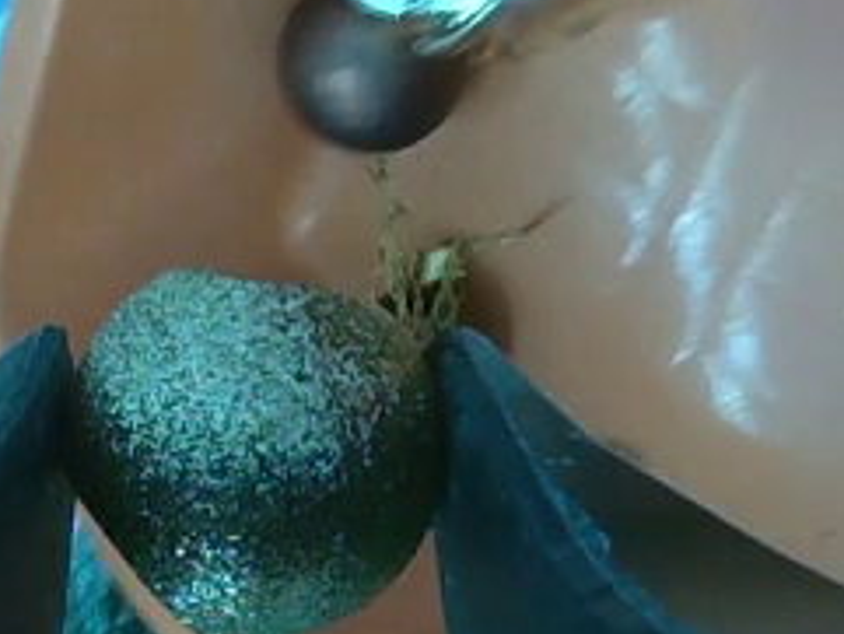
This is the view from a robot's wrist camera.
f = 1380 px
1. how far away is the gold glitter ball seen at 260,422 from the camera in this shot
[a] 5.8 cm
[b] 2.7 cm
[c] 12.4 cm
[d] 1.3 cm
c
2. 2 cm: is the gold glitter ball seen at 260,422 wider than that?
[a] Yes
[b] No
a
